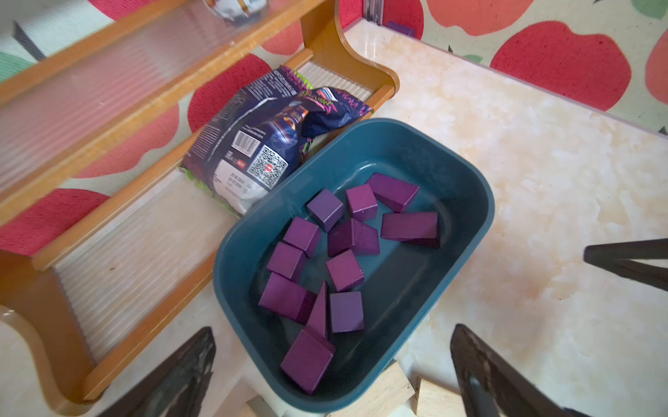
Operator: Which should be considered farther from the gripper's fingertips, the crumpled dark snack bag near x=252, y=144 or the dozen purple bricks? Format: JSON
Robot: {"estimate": "crumpled dark snack bag"}
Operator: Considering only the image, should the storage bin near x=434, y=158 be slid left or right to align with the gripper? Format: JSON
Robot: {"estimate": "left"}
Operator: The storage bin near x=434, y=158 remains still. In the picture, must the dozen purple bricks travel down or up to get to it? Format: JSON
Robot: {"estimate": "up"}
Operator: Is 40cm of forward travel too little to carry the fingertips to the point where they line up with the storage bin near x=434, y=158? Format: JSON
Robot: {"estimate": false}
